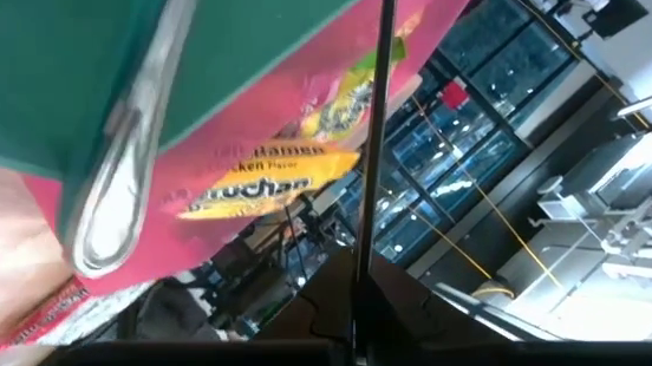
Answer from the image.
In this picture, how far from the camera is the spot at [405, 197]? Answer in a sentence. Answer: The z-distance from the camera to the spot at [405, 197] is 448.4 centimetres.
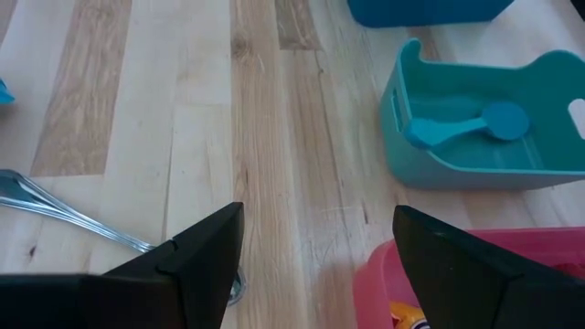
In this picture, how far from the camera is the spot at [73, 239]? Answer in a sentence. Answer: The z-distance from the camera to the spot at [73, 239] is 18.3 centimetres.
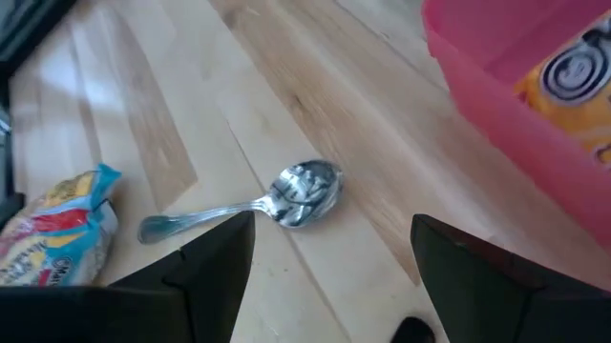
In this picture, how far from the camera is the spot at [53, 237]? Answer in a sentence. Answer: The z-distance from the camera to the spot at [53, 237] is 22.5 centimetres.
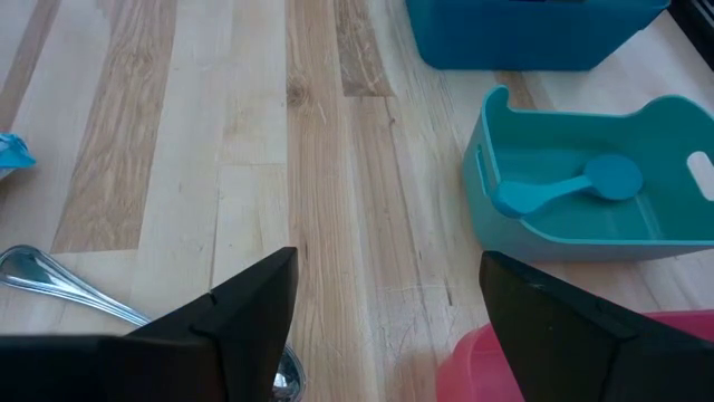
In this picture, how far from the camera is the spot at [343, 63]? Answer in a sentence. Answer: The z-distance from the camera to the spot at [343, 63] is 29.5 centimetres.
